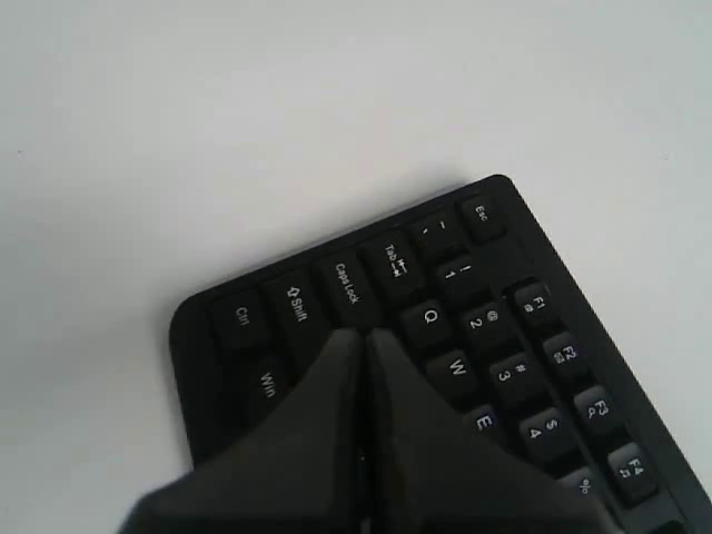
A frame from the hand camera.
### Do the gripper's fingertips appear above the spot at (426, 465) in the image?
yep

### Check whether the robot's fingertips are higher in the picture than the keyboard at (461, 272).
nope

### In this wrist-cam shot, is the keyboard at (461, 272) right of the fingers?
yep

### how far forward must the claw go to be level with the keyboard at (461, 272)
79 mm

